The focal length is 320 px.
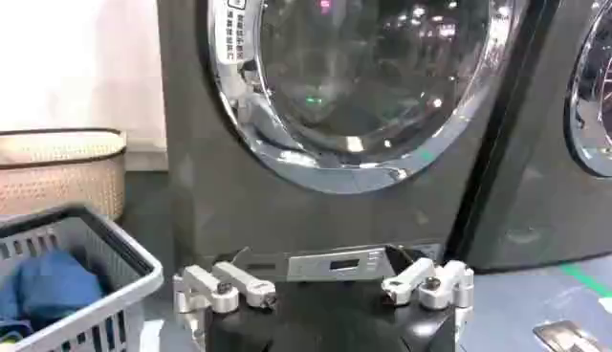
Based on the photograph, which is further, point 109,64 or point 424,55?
point 109,64

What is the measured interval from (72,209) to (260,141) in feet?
1.174

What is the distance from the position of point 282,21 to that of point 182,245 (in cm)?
46.8

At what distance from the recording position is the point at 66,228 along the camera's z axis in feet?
1.810

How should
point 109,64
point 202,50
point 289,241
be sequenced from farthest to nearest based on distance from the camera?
1. point 109,64
2. point 289,241
3. point 202,50

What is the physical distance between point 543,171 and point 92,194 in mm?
1152

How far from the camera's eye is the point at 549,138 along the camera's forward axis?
77.5cm

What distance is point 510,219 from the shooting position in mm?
869

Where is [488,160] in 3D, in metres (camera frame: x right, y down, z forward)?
(0.473, -0.052, 0.819)

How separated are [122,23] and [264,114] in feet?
3.025

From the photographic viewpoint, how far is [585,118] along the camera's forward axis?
0.768 meters

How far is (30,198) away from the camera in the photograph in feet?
2.239

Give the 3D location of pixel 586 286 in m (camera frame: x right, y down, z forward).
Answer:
(0.825, 0.314, 0.925)

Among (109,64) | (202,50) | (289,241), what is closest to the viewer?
(202,50)

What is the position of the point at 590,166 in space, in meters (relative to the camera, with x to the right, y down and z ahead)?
(0.768, -0.036, 0.849)

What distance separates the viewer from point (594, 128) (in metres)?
0.792

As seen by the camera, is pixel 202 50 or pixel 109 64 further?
pixel 109 64

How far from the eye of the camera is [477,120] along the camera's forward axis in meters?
0.722

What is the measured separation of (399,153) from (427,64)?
0.180m

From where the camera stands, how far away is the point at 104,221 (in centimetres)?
52.8

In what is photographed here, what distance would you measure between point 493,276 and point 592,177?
1.286 feet

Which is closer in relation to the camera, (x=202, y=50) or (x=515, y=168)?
(x=202, y=50)

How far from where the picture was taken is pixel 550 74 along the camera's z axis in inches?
27.36
